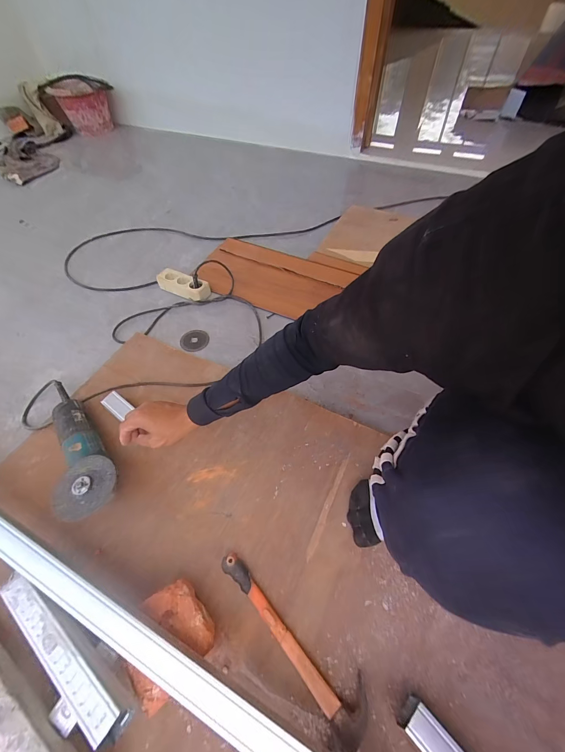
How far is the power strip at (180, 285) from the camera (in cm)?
88.2
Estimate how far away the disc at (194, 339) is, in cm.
78.7
